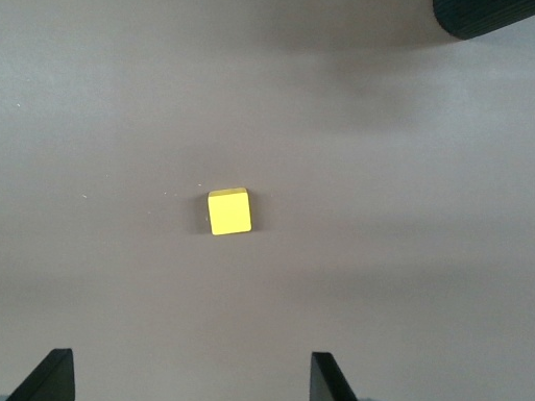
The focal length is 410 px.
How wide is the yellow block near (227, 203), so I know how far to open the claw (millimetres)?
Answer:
I'd estimate 46 mm.
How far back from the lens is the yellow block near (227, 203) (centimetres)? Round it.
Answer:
I'd say 48 cm.
